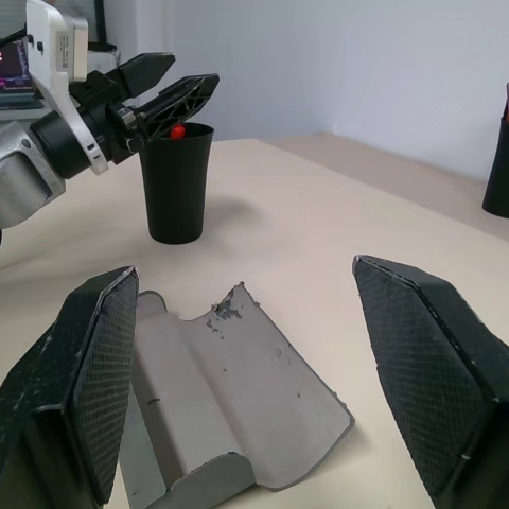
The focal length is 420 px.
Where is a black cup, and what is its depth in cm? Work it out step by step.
Position in the image: (161, 167)
Opposite edges: (143, 179), (204, 186)
Size in the image = √((204 − 143)² + (186 − 179)²) = 61 px
Real size ≈ 6.2 cm
Depth = focal length × real size ÷ size in the image = 420 × 6.2 ÷ 61 = 42.7 cm
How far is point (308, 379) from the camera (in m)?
0.25
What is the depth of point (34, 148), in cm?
29.0
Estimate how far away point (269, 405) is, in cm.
24.1
